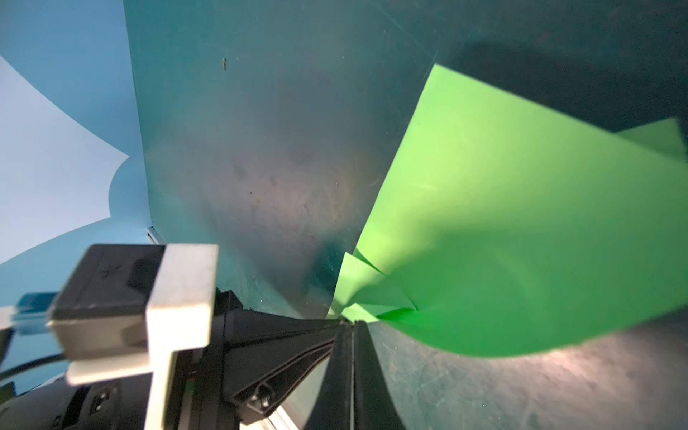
Question: In this image, which is closer: the spot at pixel (123,159) or the spot at pixel (445,30)? Answer in JSON.
Answer: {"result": "spot at pixel (445,30)"}

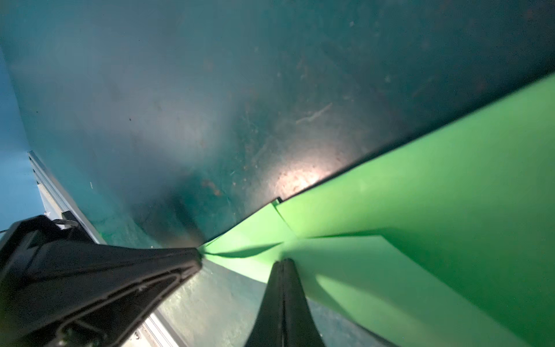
Question: In this image, which is closer: the paper plane near (421,195) or the spot at pixel (233,22)? Answer in JSON.
Answer: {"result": "paper plane near (421,195)"}

